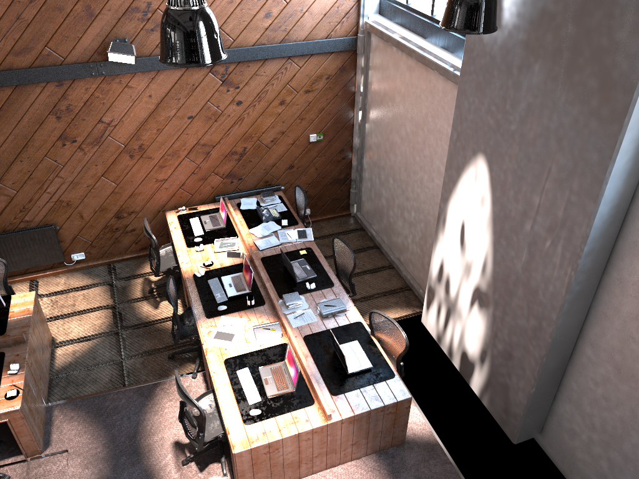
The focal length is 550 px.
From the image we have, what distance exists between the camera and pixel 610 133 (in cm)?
369

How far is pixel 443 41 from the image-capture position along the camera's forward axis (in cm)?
618

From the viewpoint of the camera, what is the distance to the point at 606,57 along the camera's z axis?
360cm

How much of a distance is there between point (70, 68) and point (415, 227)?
15.3 ft

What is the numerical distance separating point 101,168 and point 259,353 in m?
3.51

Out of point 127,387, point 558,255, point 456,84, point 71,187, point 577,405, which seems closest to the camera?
point 558,255

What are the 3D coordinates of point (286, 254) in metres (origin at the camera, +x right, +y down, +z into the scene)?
(-0.42, 0.20, 7.06)

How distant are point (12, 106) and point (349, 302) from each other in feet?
15.0

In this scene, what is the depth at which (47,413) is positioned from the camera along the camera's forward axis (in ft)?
19.5

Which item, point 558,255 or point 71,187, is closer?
point 558,255

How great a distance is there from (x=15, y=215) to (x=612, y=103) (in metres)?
6.95

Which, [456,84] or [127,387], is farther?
[127,387]

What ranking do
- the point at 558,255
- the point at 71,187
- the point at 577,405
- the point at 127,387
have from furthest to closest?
1. the point at 71,187
2. the point at 127,387
3. the point at 577,405
4. the point at 558,255

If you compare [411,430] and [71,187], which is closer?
[411,430]

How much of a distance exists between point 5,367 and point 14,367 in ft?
0.37

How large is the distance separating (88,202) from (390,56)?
176 inches

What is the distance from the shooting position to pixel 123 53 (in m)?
6.40

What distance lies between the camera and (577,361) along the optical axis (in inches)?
193

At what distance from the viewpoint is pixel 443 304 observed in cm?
633

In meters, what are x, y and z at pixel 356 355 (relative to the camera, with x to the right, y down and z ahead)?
(0.37, 1.18, 5.61)

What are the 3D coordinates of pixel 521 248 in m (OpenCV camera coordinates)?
(1.76, 0.08, 4.82)

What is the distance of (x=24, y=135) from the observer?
6.75m

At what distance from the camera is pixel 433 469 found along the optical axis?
543cm
